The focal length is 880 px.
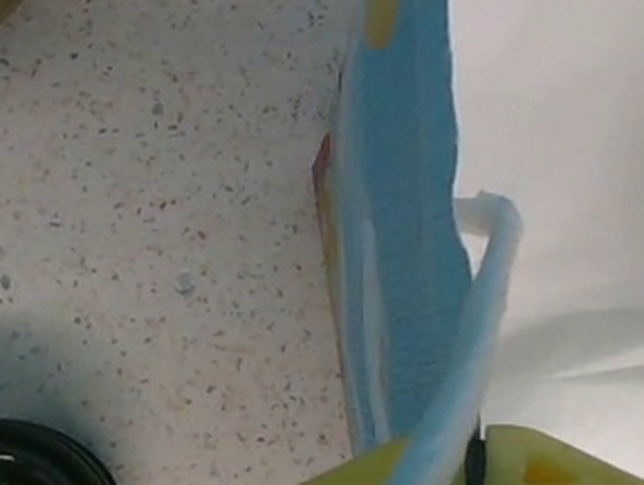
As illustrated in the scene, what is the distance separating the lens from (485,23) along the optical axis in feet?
0.55

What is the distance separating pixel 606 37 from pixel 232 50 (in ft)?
0.74

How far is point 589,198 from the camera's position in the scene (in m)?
0.16

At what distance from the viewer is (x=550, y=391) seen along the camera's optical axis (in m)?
0.15

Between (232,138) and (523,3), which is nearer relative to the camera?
(523,3)

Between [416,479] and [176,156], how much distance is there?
0.29m

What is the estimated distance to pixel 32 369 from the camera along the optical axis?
0.34 m

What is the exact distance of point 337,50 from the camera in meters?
0.38

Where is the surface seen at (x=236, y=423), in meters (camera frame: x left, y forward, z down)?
(0.030, 0.345, 0.067)

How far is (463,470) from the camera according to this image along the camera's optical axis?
0.08m

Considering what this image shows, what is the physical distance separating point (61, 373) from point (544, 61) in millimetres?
237

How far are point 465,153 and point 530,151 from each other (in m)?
0.01

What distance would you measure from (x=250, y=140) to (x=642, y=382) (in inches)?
9.42

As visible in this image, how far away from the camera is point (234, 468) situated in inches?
13.48

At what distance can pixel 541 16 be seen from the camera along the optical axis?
0.555 ft

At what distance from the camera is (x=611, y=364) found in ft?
0.50

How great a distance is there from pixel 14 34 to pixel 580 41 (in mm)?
263

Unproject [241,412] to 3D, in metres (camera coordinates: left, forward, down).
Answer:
(0.029, 0.346, 0.063)

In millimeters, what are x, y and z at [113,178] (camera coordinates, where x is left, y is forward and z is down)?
(80, 357, -26)
